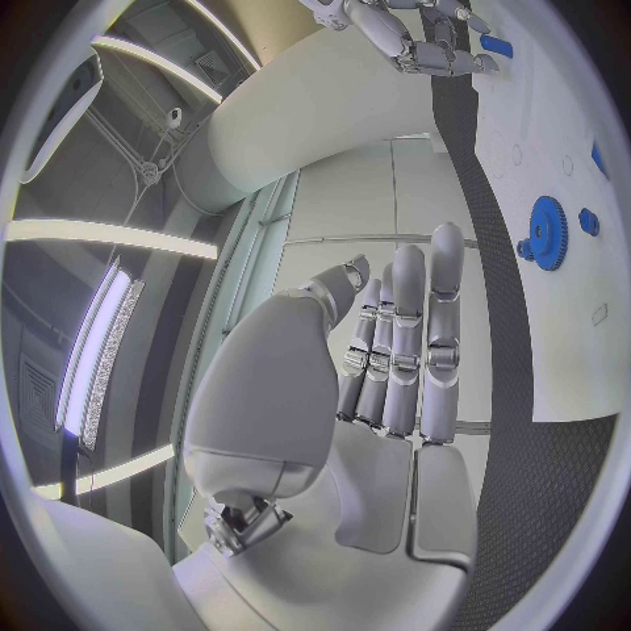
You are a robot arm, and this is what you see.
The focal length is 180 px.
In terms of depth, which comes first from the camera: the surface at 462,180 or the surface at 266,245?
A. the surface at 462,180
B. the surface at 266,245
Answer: A.
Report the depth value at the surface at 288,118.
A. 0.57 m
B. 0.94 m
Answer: B.
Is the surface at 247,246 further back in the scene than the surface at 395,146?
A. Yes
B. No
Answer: A.
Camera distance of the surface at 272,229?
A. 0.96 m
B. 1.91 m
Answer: B.
